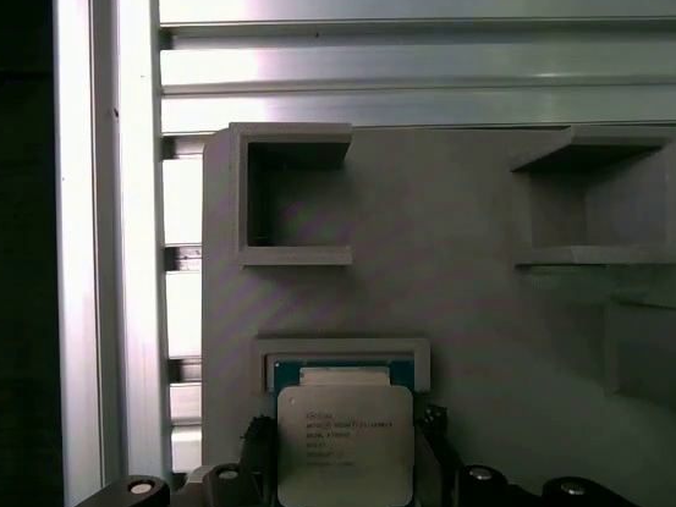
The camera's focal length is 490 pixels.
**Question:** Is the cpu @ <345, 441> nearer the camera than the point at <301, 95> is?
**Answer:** yep

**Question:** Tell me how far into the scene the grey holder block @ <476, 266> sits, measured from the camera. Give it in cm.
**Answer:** 17.2 cm.

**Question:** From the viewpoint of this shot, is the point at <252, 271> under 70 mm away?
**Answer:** nope

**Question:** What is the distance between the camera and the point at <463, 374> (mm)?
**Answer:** I'd estimate 172 mm.

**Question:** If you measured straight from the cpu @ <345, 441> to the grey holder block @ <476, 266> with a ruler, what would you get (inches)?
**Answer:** Just about 2.9 in.

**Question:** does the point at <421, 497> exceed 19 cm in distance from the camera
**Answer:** nope

